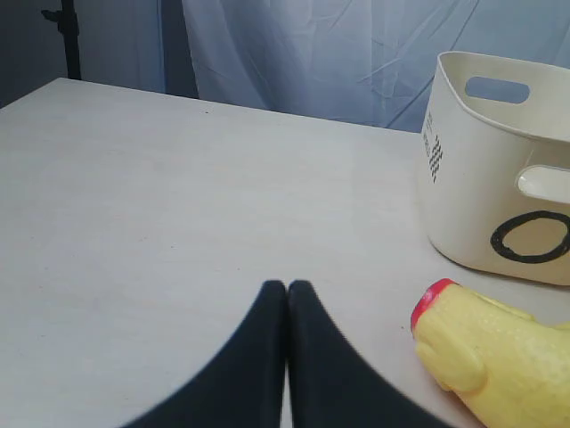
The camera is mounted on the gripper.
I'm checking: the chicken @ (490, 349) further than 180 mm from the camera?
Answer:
yes
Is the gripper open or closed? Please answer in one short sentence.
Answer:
The gripper appears to be closed.
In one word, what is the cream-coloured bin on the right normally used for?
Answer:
Storage
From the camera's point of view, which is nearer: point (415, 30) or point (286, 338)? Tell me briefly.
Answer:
It's point (286, 338).
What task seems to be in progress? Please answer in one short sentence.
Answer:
The robot seems to be tidying the table, possibly by moving the yellow and red object into the bin.
